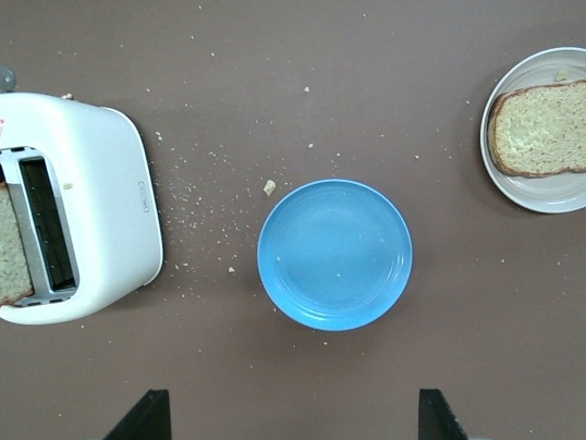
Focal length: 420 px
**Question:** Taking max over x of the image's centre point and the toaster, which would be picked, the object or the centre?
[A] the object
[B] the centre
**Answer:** B

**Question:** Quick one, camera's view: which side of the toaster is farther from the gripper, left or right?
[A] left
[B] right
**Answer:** A

